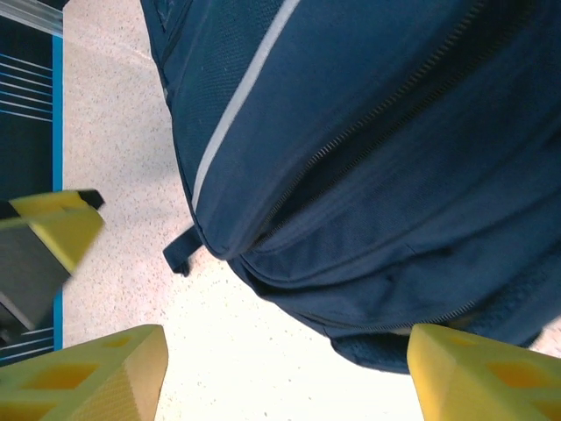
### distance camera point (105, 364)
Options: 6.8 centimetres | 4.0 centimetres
6.8 centimetres

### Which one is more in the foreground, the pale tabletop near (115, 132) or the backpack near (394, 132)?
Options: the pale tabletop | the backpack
the backpack

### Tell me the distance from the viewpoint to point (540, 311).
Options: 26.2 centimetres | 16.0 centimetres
16.0 centimetres

